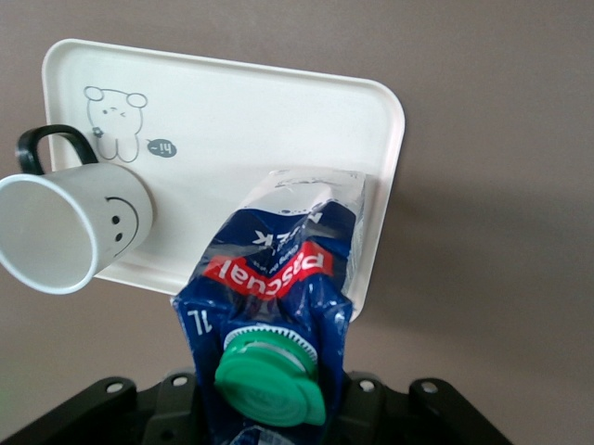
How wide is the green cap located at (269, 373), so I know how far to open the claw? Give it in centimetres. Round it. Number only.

3

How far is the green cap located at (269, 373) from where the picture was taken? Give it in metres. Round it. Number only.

0.10

